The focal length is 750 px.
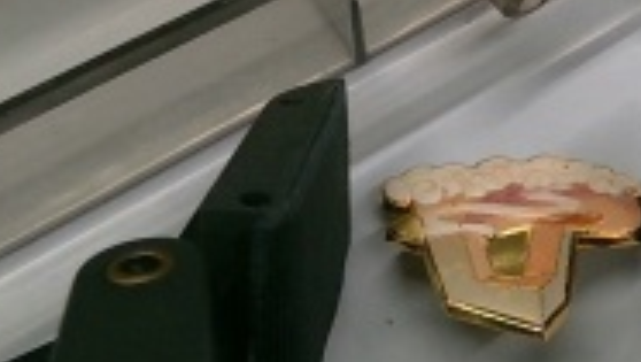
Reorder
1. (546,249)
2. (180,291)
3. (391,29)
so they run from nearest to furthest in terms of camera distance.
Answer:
(180,291) → (546,249) → (391,29)

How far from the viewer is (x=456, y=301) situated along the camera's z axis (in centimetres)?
8.6

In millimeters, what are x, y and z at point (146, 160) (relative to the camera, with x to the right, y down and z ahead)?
(-24, -3, 113)

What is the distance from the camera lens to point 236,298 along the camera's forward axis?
2.91 inches

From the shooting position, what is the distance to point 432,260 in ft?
0.294

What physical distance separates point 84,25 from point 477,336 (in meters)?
0.081

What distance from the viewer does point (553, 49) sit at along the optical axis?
0.380 ft

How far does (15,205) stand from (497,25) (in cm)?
7.4

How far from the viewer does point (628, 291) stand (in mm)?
98

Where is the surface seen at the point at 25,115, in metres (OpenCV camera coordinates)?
(-0.032, -0.007, 0.090)

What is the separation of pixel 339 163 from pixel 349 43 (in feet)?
0.087

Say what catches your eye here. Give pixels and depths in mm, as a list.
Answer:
- small gold pin (515,239): 89 mm

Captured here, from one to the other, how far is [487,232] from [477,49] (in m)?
0.040

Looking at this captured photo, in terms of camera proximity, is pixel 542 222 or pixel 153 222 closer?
pixel 542 222

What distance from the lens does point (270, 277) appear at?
73 mm

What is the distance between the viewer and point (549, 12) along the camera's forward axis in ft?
0.389

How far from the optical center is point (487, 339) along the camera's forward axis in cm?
10.1
